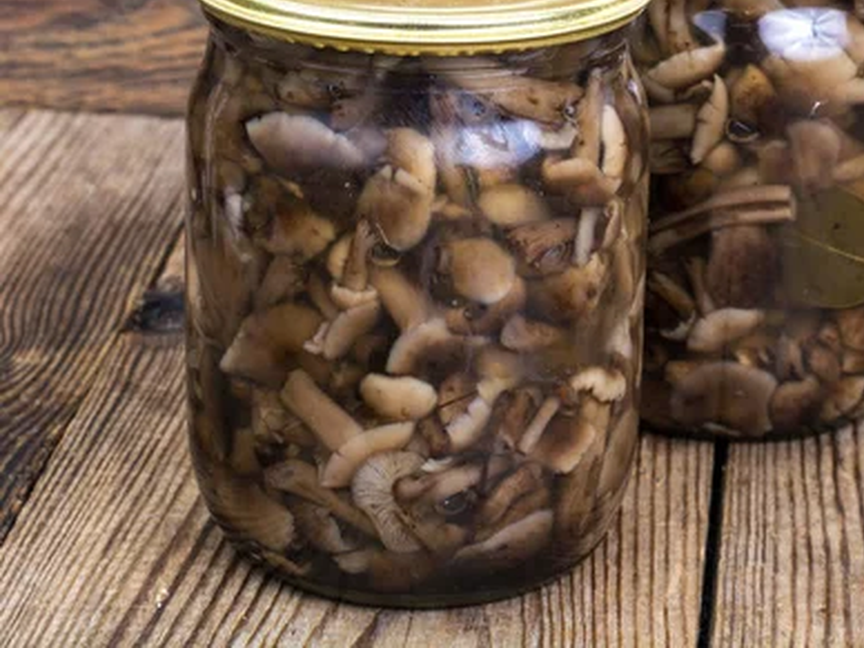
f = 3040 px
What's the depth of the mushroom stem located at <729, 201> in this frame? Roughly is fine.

0.63 m

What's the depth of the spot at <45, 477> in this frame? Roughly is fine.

0.63 m

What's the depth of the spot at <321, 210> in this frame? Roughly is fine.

0.56 m

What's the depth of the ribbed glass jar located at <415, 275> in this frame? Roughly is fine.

0.56 m

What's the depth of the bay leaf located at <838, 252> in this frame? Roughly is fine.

0.64 m

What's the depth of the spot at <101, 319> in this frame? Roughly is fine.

0.70 m

